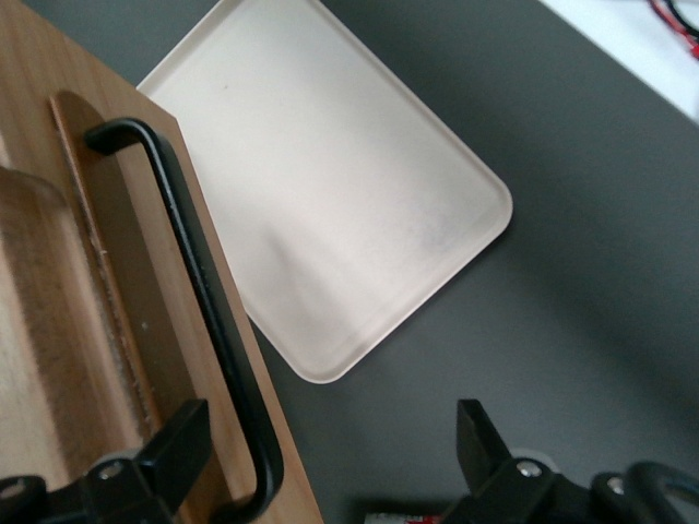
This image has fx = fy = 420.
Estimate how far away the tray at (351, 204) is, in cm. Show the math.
Real span ≈ 37.8 cm
Edge pixels: (183, 40), (422, 303)
Span in the image = √((422 - 183)² + (303 - 40)²) = 355 px
Depth = focal length · real span / span in the image = 420 · 37.8 / 355 = 44.7 cm
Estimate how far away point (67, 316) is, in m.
0.143
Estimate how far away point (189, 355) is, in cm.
18.3
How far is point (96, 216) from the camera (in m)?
0.166
